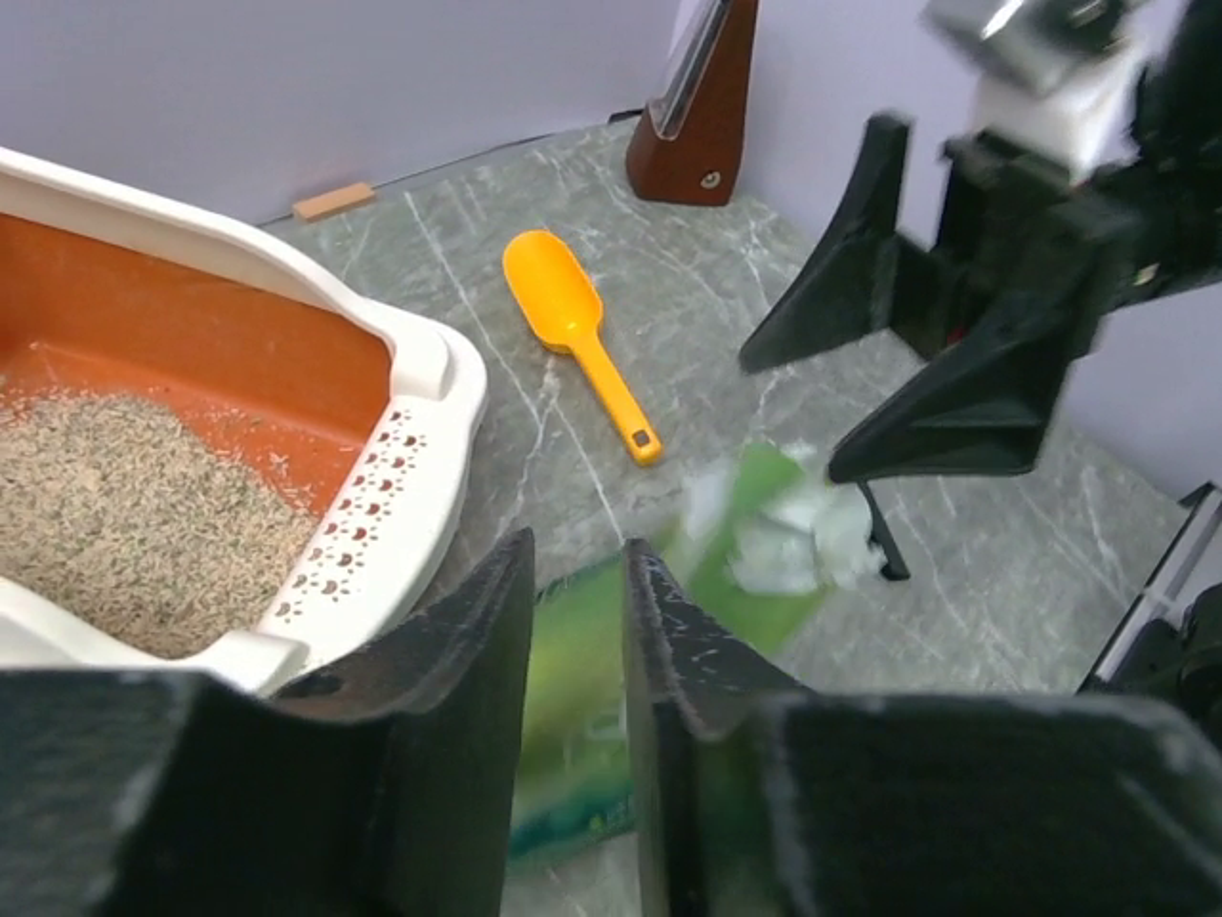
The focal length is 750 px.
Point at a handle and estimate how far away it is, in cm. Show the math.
Pixel: (634, 428)
Edge pixels: (582, 339), (654, 463)
Size in the image = √((654 − 582)² + (463 − 339)²) = 143 px
Real size ≈ 11.5 cm
Depth = focal length × real size ÷ size in the image = 750 × 11.5 ÷ 143 = 60.3 cm
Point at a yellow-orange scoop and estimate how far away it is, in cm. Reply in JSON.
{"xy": [554, 291], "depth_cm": 60.2}
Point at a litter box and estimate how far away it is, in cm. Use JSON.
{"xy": [142, 295], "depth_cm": 48.8}
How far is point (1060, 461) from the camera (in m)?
0.655
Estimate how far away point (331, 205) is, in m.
0.697
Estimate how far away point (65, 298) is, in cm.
49.9
